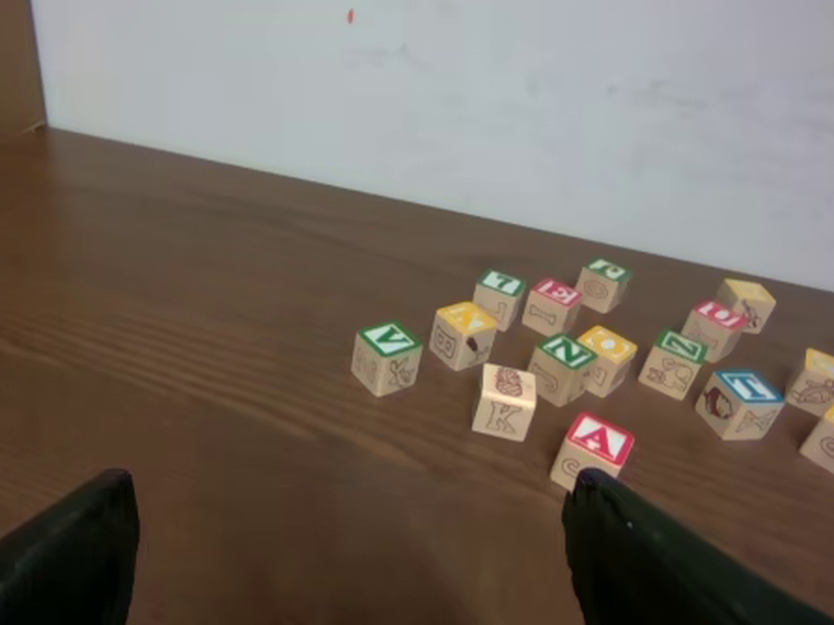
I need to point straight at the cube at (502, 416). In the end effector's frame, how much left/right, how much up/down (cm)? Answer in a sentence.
Move the gripper 8.7 cm right and 14.0 cm down.
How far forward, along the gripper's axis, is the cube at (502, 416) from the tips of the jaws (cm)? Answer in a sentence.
It's 20.1 cm.
